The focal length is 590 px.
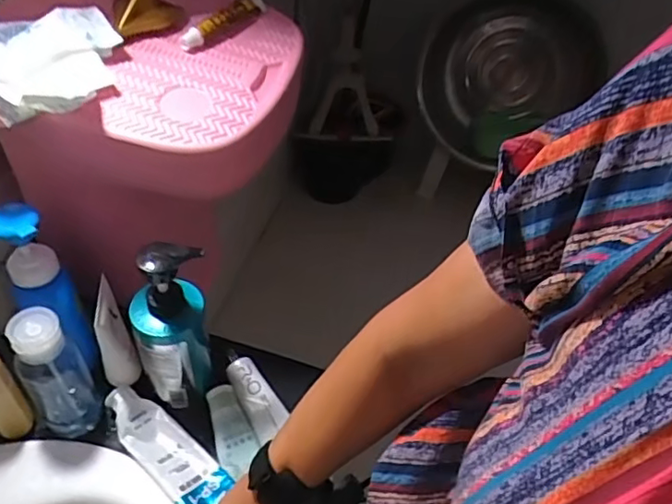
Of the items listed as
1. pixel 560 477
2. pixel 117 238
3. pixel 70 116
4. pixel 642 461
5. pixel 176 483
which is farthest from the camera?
pixel 117 238

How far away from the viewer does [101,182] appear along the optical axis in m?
0.603

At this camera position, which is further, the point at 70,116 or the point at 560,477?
the point at 70,116

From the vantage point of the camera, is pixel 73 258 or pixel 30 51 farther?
pixel 73 258

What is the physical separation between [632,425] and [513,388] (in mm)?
98

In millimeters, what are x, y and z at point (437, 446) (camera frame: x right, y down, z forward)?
(71, 136, 415)

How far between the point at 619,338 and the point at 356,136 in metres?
1.887

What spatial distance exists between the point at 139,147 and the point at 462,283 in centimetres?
32.9

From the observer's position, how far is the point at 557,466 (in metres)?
0.252

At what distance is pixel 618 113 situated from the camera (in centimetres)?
24.9

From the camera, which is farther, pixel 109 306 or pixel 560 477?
pixel 109 306

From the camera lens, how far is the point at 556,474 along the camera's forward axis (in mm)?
251

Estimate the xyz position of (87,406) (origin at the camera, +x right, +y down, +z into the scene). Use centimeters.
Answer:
(-26.8, 16.7, 63.9)

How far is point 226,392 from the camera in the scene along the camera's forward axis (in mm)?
663

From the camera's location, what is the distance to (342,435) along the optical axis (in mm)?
444

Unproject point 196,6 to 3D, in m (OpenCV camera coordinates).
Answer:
(-0.171, -0.299, 0.724)

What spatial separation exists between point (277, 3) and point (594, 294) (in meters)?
1.455

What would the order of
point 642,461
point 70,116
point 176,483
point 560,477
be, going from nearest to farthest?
point 642,461, point 560,477, point 70,116, point 176,483

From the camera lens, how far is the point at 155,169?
0.564m

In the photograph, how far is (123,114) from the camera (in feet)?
1.773

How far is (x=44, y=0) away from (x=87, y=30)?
12.6cm

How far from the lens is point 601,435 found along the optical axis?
0.236 metres

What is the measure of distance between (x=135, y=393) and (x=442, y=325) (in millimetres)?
417
